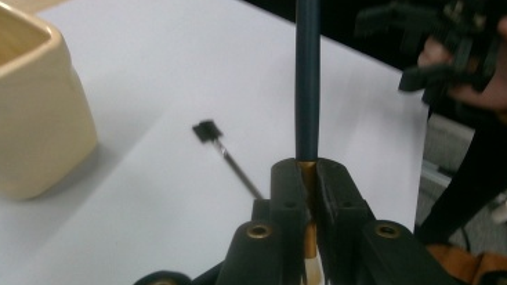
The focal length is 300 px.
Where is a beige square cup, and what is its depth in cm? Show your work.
Pixel: (40, 133)
Endpoints: (40, 20), (40, 192)
Size in pixels = 192 − 20 = 172 px
Real size ≈ 12.3 cm
Depth = focal length × real size / size in pixels = 300 × 12.3 / 172 = 21.5 cm
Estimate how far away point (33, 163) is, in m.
0.206
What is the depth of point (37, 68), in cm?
17.6
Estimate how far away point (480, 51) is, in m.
0.273
